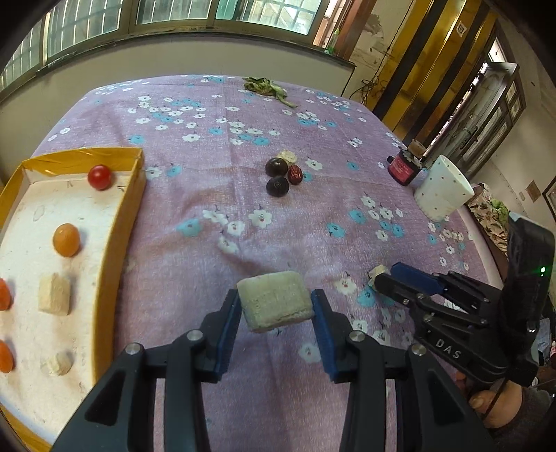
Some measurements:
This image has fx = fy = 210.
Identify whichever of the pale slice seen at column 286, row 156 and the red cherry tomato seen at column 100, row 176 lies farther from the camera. pale slice
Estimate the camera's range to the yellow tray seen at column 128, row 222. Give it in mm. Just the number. 161
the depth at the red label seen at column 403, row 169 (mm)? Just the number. 339
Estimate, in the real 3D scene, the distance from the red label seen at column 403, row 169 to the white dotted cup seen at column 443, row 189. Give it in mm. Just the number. 91
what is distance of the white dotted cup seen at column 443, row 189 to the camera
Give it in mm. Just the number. 277
